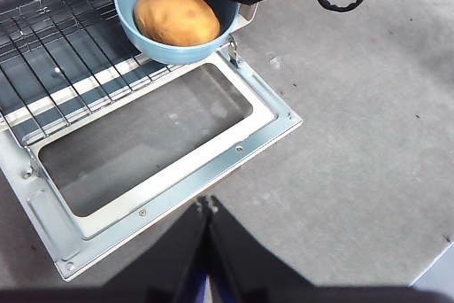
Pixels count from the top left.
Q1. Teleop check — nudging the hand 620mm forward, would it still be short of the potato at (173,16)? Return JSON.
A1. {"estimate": false}

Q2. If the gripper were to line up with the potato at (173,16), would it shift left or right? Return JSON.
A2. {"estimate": "left"}

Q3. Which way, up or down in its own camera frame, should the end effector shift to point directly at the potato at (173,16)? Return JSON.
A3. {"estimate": "up"}

